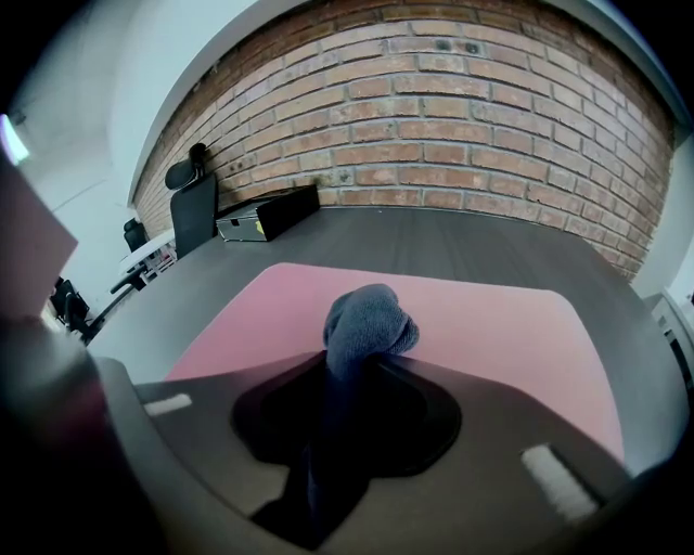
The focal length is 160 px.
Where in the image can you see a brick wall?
(488,108)

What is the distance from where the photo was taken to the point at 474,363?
0.100m

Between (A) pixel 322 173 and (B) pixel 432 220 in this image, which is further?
(A) pixel 322 173

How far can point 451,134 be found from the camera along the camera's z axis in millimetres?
286

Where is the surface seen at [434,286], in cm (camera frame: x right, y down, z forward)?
(10.1, 1.7, 17.6)

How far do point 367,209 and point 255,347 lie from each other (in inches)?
16.61

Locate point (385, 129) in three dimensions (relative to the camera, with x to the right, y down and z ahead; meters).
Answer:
(0.097, -0.361, 0.333)

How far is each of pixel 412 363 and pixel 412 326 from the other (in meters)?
0.027

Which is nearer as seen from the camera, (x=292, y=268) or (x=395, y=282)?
(x=395, y=282)

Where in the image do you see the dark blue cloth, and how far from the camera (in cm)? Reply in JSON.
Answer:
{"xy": [370, 319], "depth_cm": 9.5}

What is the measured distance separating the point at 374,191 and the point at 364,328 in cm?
44.2

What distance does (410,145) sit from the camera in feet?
1.110

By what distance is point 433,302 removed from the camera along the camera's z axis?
0.158 metres

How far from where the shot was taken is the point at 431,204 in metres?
0.406

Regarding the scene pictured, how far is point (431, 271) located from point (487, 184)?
14.12 inches

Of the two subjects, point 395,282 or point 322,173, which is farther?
point 322,173

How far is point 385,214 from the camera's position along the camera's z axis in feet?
1.312

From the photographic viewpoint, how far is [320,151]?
1.370 ft

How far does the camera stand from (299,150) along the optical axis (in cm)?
43.1
